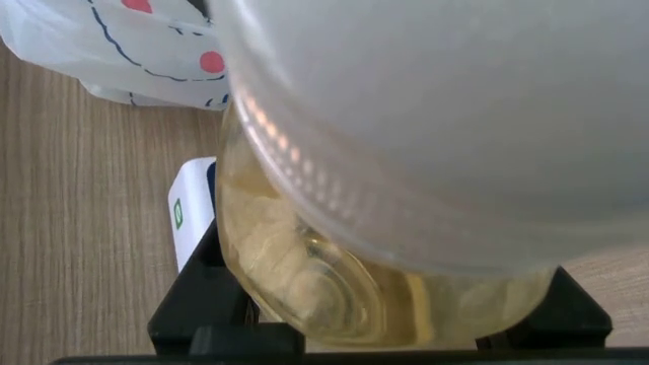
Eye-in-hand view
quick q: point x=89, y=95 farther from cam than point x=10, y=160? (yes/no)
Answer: yes
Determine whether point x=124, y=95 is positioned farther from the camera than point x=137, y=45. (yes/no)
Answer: yes
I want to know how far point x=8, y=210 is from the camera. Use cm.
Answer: Point x=8, y=210 has a depth from the camera of 17.0 cm.
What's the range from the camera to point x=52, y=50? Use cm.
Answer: The photo places point x=52, y=50 at a depth of 19.0 cm.
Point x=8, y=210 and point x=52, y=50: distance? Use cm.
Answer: Between point x=8, y=210 and point x=52, y=50, the distance is 9.3 cm.
